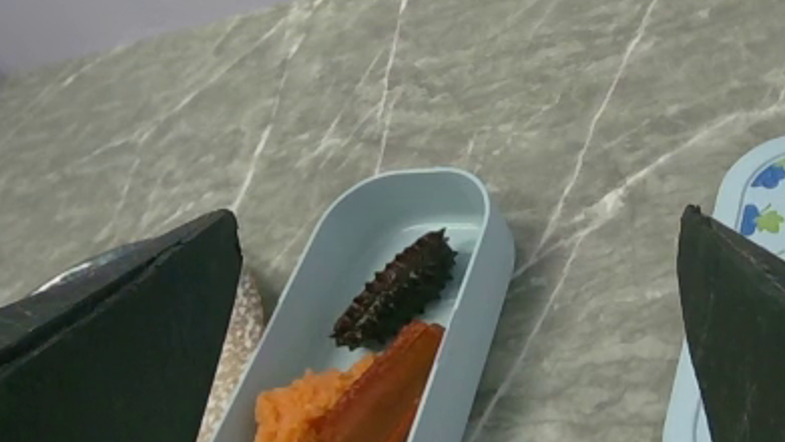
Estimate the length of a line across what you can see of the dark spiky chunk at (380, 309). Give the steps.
Physical span ≈ 6.8 cm
Edges: (341, 345), (448, 247)
Span in the image = sqrt((448 - 341)^2 + (345 - 247)^2) = 145 px
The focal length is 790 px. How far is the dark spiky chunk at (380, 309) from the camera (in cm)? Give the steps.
Depth = focal length * physical span / span in the image = 790 * 6.8 / 145 = 37.0 cm
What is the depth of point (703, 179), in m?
0.384
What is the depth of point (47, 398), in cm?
8.5
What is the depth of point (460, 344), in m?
0.336
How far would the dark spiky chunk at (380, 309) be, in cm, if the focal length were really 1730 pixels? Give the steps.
Depth = focal length * physical span / span in the image = 1730 * 6.8 / 145 = 81.1 cm
